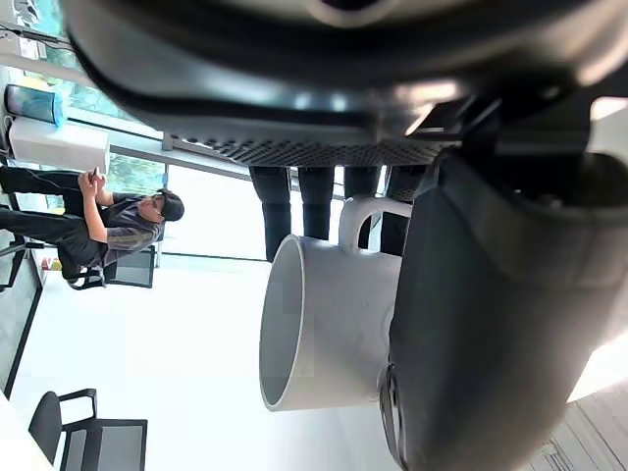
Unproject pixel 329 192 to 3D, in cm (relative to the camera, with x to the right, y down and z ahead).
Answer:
(0.0, -2.4, 12.9)

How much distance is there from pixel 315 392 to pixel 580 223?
0.086m

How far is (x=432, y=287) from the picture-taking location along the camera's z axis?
56 mm

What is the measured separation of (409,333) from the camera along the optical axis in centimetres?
6.3

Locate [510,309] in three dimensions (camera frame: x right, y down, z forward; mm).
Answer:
(29, 10, 48)

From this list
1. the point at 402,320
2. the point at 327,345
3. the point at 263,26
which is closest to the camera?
the point at 263,26

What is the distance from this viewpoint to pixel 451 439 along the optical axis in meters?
0.062

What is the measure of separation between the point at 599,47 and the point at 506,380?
0.053 metres

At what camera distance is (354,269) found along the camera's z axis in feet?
0.347

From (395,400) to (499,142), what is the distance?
0.210 ft

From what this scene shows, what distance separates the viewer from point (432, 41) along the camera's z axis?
0.133ft

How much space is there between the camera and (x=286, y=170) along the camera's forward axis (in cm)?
12.0

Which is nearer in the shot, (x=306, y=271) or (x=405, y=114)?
(x=405, y=114)

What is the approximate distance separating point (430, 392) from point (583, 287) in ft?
0.111

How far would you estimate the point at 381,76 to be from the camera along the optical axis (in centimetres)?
4.4

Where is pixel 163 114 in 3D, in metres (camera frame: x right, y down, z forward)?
(-0.029, -0.024, 0.053)

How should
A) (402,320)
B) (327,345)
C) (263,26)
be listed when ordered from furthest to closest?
1. (327,345)
2. (402,320)
3. (263,26)

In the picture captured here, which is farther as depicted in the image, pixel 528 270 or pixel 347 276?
pixel 347 276

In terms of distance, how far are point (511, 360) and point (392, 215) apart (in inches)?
3.41

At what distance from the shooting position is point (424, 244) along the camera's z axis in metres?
0.056

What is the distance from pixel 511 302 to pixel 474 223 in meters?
0.014

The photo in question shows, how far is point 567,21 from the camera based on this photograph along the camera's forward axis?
0.038 m

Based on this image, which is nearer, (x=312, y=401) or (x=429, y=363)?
(x=429, y=363)
